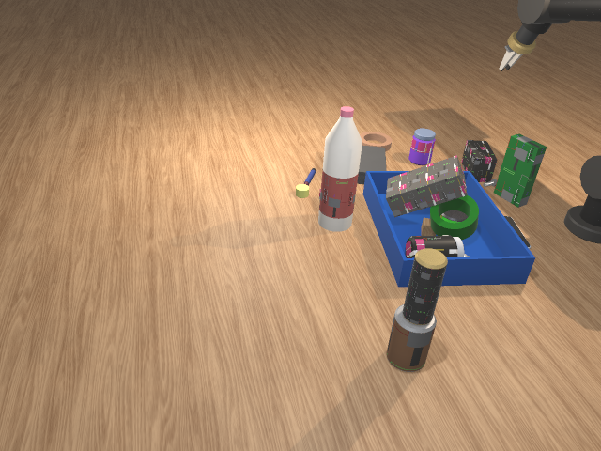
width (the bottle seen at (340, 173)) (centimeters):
8
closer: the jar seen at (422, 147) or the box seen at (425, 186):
box
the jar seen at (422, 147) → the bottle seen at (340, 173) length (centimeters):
49
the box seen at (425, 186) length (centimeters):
19
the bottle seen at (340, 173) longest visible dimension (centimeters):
32
